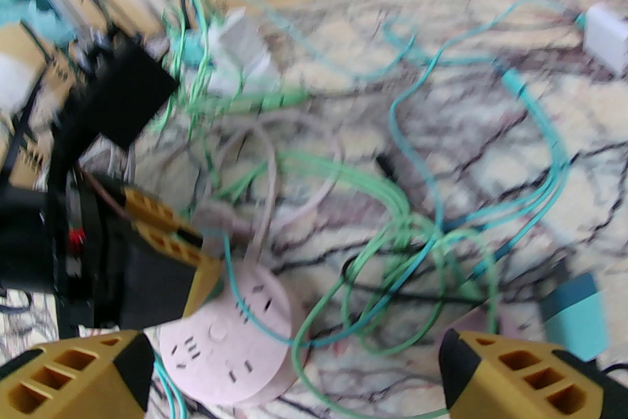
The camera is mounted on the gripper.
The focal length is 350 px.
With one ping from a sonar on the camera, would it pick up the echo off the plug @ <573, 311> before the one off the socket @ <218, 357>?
Yes.
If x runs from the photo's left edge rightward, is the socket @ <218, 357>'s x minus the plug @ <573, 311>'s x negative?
Yes.
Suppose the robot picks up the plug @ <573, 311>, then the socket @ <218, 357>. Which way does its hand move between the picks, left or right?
Left.
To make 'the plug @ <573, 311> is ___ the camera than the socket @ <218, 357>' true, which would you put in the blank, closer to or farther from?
Closer to.
